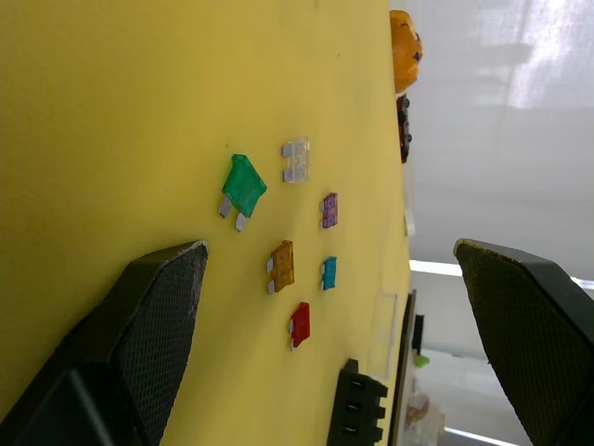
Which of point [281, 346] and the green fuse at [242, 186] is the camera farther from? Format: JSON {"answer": "point [281, 346]"}
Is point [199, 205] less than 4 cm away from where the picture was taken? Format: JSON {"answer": false}
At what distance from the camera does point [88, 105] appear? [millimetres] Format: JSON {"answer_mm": 71}
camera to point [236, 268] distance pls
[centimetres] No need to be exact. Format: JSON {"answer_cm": 12}
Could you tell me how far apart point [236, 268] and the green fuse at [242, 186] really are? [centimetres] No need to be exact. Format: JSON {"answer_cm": 3}
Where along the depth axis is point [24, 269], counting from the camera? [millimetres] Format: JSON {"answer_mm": 61}
